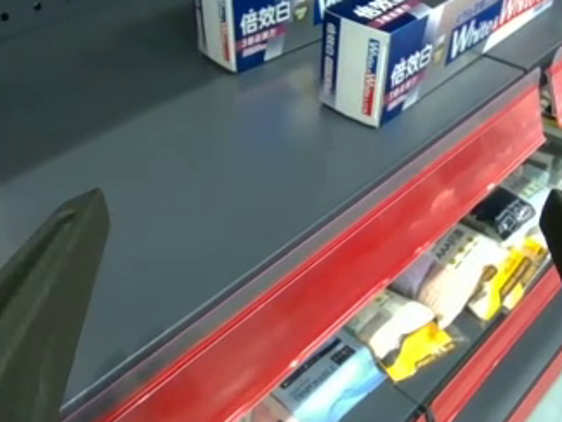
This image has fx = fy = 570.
* **point (x=250, y=264) distance to camera:** 24.5 centimetres
* **point (x=176, y=214) depth estimate:** 27.2 centimetres
* **depth reading for point (x=18, y=204):** 28.6 centimetres
* **distance from camera to point (x=531, y=174):** 82.2 centimetres
* **dist point (x=250, y=264) to point (x=176, y=214):** 5.0 centimetres
* **point (x=84, y=151) depth (from camera):** 31.4 centimetres
* **point (x=124, y=228) → point (x=84, y=151) length:** 7.1 centimetres
